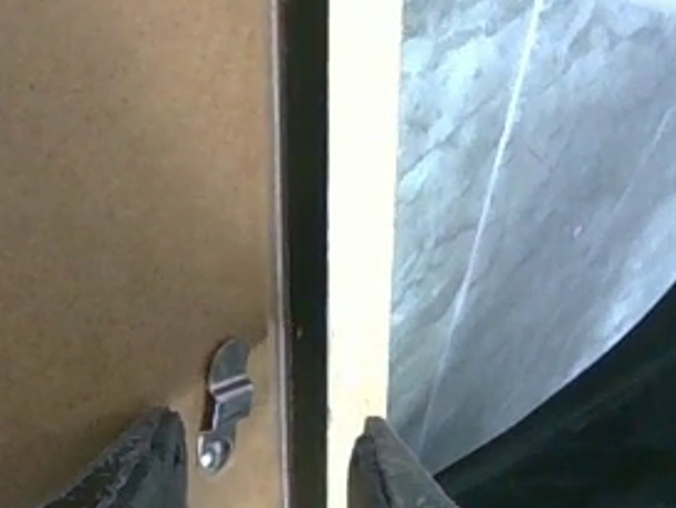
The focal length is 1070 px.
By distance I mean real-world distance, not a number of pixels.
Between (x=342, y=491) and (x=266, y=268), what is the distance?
51 mm

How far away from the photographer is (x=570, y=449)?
222 millimetres

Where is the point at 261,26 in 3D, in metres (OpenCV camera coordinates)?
(-0.010, -0.029, 0.140)

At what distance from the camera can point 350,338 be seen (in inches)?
6.75

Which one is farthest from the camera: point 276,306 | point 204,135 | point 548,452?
point 548,452

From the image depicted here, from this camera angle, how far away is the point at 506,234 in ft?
0.77

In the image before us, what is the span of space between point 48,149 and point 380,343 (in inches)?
3.02

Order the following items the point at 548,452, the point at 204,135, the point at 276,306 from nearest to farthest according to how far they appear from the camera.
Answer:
the point at 204,135 → the point at 276,306 → the point at 548,452

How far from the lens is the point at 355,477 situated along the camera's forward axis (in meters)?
0.12

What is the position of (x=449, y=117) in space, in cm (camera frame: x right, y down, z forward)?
(2.1, -2.5, 20.1)

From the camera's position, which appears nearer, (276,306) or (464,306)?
(276,306)

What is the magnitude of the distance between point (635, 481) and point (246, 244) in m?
0.12

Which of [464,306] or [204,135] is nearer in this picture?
[204,135]

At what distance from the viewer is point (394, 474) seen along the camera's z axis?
0.11 meters

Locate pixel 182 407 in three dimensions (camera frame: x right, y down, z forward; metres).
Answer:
(-0.022, 0.022, 0.153)

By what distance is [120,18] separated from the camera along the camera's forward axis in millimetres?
121

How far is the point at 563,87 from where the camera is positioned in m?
0.23

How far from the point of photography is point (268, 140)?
5.86 inches

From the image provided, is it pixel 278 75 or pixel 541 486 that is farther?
pixel 541 486

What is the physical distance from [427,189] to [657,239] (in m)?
0.13

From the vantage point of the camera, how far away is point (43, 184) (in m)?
0.12

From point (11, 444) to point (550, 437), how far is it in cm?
12.6
